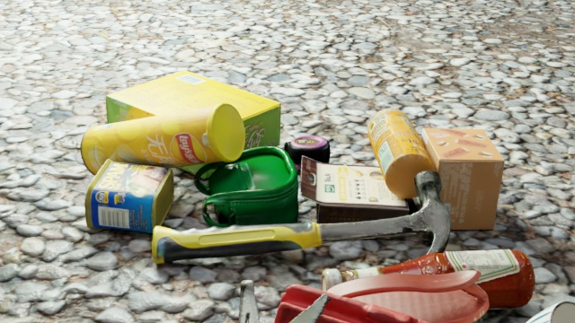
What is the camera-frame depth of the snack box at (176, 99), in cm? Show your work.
Edge pixels: (106, 97), (279, 130)
Physical size across the view ≈ 25.3 cm
Apparent size = √((279 − 106)² + (130 − 97)²) = 176 px
Focal length ≈ 820 px
Distance from the camera = focal length × physical size / apparent size = 820 × 25.3 / 176 = 117.9 cm
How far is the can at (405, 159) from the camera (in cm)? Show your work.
Edge pixels: (377, 113), (417, 196)
Physical size across the view ≈ 11.1 cm
Apparent size = √((417 − 377)² + (196 − 113)²) = 92 px
Distance from the camera = focal length × physical size / apparent size = 820 × 11.1 / 92 = 98.9 cm
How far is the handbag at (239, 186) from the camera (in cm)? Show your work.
Edge pixels: (194, 183), (298, 183)
Physical size across the view ≈ 12.4 cm
Apparent size = 298 − 194 = 104 px
Distance from the camera = focal length × physical size / apparent size = 820 × 12.4 / 104 = 97.8 cm
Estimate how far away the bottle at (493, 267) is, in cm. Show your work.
Edge pixels: (321, 279), (535, 279)
Physical size across the view ≈ 21.1 cm
Apparent size = 535 − 321 = 214 px
Distance from the camera = focal length × physical size / apparent size = 820 × 21.1 / 214 = 80.9 cm
